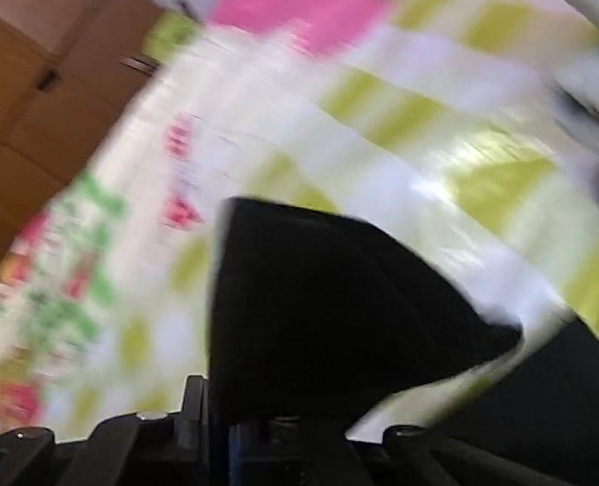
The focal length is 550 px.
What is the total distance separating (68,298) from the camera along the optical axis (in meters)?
0.85

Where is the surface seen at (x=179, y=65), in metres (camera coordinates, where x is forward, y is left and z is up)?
(1.036, 0.226, 0.349)

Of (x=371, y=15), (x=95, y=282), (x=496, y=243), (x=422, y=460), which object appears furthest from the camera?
(x=95, y=282)

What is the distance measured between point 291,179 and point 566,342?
1.023 feet

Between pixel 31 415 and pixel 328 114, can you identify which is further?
pixel 31 415

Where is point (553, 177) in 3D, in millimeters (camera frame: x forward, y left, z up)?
(304, -151, 38)

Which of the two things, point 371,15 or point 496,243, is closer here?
point 496,243

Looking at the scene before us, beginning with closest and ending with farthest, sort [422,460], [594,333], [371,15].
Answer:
[422,460]
[594,333]
[371,15]

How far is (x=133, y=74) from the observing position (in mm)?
2154

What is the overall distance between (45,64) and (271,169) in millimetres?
1870

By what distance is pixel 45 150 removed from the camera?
214.2 cm

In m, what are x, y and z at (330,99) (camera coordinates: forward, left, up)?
(0.558, -0.034, 0.145)

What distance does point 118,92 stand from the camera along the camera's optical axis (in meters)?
2.16

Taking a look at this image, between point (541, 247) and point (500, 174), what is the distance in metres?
0.06

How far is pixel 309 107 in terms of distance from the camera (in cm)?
57.7

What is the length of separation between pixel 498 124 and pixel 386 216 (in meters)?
0.10

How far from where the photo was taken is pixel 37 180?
2.18 meters

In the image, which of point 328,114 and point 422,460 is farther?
point 328,114

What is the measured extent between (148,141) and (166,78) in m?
0.21

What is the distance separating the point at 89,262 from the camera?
0.87m

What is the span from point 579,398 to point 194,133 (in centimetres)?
63.8

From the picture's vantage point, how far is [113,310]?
0.66 m

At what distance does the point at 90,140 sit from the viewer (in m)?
2.19
